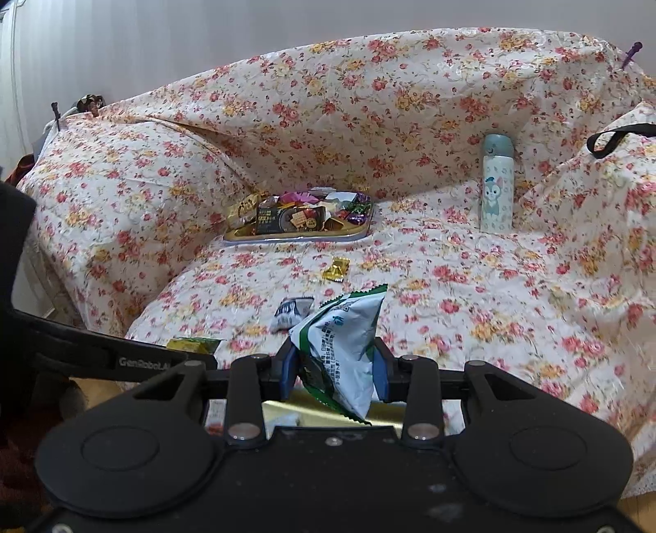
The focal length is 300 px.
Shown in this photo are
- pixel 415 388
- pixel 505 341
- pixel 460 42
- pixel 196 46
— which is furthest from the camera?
pixel 196 46

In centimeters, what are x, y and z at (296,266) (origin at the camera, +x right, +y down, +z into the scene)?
(-6.9, -0.3, 53.7)

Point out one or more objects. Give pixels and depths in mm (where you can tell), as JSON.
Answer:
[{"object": "black strap", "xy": [614, 138]}, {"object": "floral cloth", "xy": [470, 295], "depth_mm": 399}]

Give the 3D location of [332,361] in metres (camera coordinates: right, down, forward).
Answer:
(-0.002, 0.037, 0.118)

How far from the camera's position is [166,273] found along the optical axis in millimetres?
576

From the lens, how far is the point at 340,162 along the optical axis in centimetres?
66.4

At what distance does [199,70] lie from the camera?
0.614 metres

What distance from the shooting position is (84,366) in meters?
0.093

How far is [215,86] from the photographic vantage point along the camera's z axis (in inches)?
23.43

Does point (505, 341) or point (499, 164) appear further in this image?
point (499, 164)

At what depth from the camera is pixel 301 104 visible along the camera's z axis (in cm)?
57.2

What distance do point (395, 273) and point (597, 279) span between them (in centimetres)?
31.6

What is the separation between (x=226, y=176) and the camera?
69.4cm

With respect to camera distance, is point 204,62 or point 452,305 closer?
point 452,305

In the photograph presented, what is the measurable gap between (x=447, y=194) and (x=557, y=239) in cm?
27.1

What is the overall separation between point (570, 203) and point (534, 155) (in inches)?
5.20

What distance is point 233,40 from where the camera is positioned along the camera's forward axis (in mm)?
556

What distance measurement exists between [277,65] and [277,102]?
87mm
